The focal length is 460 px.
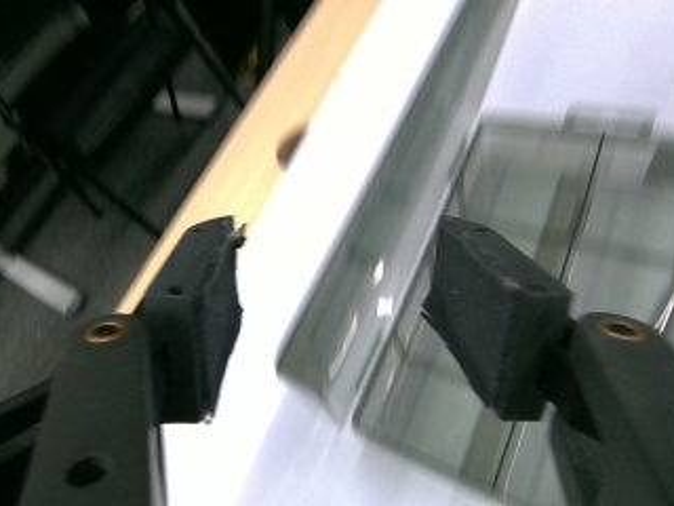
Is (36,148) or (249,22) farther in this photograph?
(249,22)

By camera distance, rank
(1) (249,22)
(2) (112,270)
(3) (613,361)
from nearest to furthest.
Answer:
(3) (613,361) → (2) (112,270) → (1) (249,22)

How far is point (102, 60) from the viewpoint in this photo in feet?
3.312

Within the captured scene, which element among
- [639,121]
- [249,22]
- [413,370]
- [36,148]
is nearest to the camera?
[413,370]

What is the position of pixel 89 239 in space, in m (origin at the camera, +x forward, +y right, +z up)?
(1.368, -0.771, 0.043)

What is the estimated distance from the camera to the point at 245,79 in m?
1.491

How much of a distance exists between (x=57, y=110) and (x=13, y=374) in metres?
0.736

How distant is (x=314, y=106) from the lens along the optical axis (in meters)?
0.427

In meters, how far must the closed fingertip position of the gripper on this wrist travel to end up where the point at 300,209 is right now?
0.232

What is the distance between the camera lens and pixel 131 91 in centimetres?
95.1

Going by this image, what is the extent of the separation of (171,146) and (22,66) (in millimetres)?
465

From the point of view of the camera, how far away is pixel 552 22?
35.9 cm

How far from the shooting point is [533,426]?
228 millimetres

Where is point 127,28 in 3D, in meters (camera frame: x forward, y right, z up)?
(1.051, -0.500, 0.535)

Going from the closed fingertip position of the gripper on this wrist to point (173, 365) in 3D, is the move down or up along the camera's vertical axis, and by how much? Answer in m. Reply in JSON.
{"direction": "down", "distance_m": 0.018}

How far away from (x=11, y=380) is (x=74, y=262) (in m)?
0.367

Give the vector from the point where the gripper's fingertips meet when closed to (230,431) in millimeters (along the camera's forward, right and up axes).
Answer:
(159, -66, -105)

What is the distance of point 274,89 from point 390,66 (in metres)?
0.129

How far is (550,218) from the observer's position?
0.915 ft

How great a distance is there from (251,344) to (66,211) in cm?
146.0

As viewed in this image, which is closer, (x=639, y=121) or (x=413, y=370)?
(x=413, y=370)

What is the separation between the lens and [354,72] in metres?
0.393

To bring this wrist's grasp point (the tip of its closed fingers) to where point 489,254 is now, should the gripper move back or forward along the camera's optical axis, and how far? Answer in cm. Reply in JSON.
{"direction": "back", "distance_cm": 2.0}

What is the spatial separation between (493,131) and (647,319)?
13.0 centimetres

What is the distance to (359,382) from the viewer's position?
0.224 m

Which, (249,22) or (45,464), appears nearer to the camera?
(45,464)

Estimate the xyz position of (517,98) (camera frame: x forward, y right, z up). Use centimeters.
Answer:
(33.3, 12.7, 11.0)
